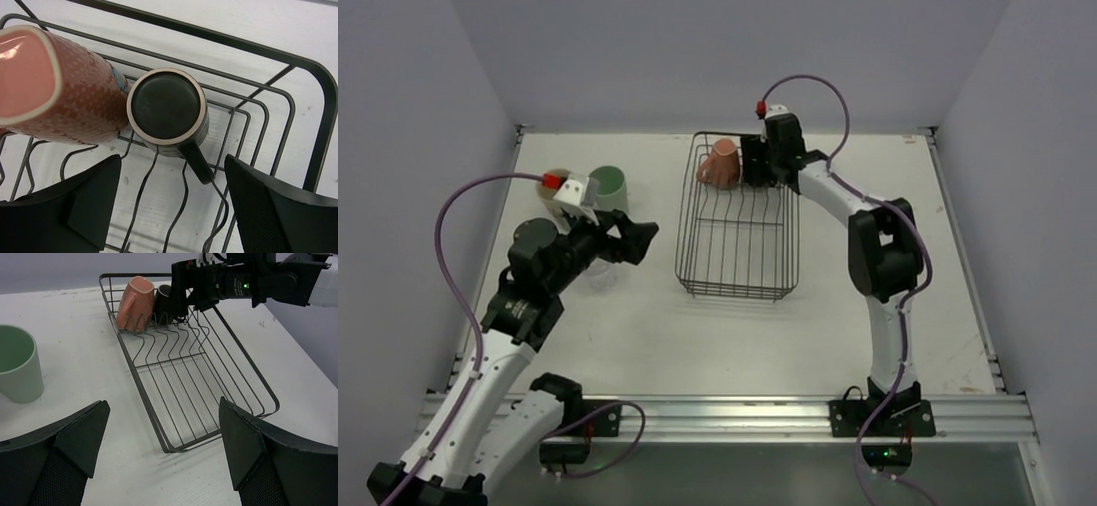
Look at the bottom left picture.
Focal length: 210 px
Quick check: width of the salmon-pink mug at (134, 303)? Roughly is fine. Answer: Probably around 7 centimeters.
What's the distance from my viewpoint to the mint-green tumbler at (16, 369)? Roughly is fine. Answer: Looks like 27 centimeters.
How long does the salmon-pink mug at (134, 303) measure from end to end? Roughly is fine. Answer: Roughly 12 centimeters.
